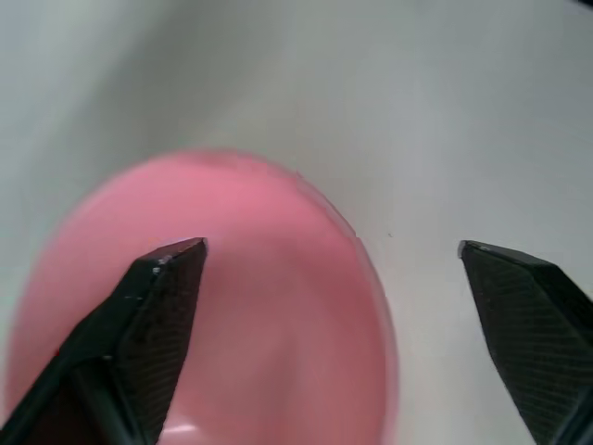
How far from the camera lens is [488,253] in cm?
8.7

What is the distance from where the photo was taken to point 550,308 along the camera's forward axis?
6.4 cm

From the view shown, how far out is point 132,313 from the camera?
6.1 cm

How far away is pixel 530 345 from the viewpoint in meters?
0.07

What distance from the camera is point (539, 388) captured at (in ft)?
0.22

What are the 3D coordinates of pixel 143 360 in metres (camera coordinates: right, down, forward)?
(-0.026, 0.024, 0.063)

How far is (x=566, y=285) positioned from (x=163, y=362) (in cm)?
7.7

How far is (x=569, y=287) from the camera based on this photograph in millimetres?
66

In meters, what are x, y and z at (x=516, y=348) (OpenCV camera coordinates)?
(0.046, 0.026, 0.075)

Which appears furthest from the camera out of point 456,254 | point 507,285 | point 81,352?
point 456,254

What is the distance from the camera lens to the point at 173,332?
0.244 feet

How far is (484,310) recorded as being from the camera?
0.09m

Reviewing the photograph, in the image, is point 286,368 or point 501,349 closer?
point 501,349

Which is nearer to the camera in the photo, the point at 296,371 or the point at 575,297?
the point at 575,297

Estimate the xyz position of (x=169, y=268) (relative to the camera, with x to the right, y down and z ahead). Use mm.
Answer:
(-25, 9, 74)

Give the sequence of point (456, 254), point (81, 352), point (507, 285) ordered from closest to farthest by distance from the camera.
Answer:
point (81, 352) < point (507, 285) < point (456, 254)

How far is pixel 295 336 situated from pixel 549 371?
0.08 metres

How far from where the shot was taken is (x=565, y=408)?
0.201 ft

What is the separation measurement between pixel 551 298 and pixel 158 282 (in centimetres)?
7.2

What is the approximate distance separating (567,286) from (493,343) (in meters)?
0.03

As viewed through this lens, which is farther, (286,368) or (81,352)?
(286,368)

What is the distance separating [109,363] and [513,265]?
77 mm

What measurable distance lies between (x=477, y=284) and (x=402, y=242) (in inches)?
1.38
